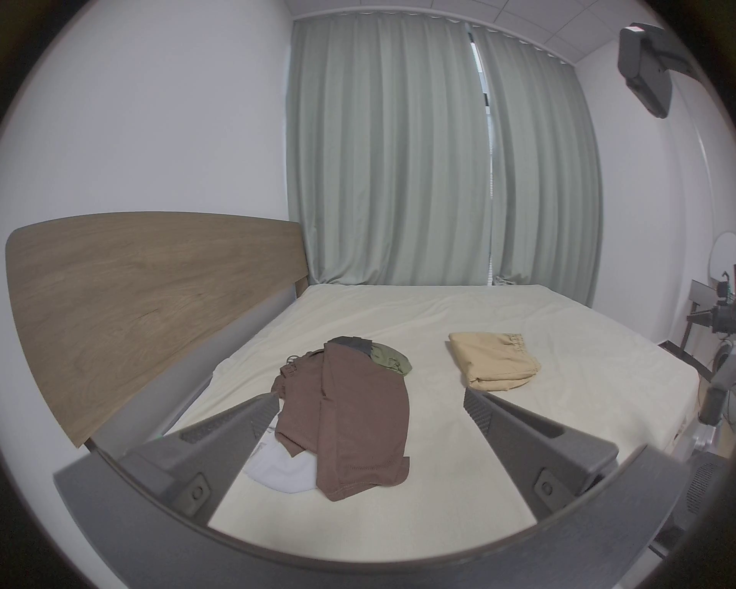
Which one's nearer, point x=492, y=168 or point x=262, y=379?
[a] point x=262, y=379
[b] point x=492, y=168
a
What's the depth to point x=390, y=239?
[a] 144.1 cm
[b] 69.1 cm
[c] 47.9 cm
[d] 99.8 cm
a
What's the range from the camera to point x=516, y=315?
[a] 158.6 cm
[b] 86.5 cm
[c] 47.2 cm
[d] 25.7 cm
b
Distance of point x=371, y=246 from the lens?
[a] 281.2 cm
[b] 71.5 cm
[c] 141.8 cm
c
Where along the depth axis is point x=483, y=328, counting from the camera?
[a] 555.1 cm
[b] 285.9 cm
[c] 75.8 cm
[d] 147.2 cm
c
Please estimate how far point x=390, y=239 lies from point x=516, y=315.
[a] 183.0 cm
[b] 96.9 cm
b
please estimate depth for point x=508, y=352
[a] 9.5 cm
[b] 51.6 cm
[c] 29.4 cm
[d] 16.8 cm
b
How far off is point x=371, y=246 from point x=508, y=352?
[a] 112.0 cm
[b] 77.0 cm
a
